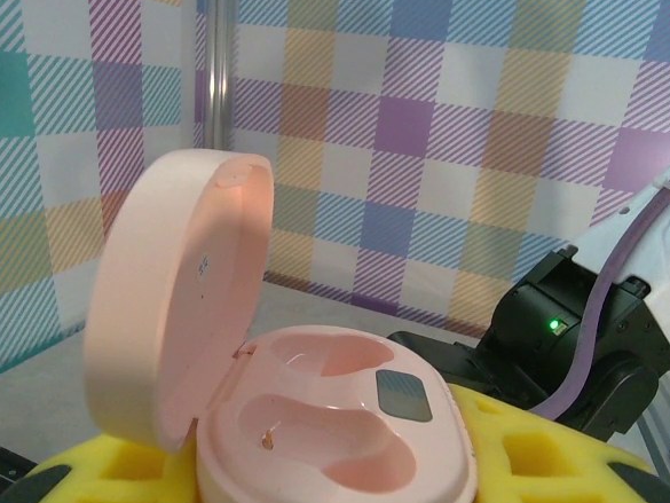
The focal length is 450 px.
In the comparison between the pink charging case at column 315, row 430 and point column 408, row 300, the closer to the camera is the pink charging case at column 315, row 430.
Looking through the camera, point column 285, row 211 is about 85 centimeters away.
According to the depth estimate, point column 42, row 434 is 43 centimeters from the camera.
